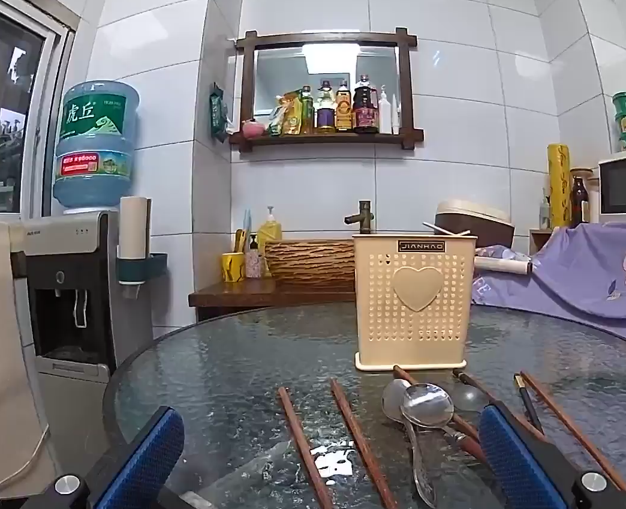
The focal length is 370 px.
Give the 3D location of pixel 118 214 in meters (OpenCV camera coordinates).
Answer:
(-0.532, -0.122, 0.908)

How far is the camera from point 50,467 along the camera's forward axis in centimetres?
81.6

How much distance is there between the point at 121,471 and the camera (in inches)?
2.79

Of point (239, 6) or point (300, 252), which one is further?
point (239, 6)

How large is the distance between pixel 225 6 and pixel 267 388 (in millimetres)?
1519

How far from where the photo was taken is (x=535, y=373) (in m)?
0.360

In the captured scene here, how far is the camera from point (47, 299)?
87.7cm

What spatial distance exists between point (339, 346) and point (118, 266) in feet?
2.298

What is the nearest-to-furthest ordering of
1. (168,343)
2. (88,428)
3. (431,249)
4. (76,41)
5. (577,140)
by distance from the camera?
1. (431,249)
2. (168,343)
3. (88,428)
4. (76,41)
5. (577,140)

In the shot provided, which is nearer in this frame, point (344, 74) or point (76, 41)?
point (76, 41)

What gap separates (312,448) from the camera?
246 mm

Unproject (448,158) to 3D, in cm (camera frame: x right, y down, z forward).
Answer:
(55.7, -41.5, 143.8)

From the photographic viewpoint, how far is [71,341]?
0.891 metres

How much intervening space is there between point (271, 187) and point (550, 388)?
1.322 meters

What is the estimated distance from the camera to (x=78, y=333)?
0.887m

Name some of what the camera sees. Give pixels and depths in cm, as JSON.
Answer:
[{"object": "metal spoon", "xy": [423, 413], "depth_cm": 26.6}]

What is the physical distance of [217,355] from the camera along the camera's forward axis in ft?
1.555

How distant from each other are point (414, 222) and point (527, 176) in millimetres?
581
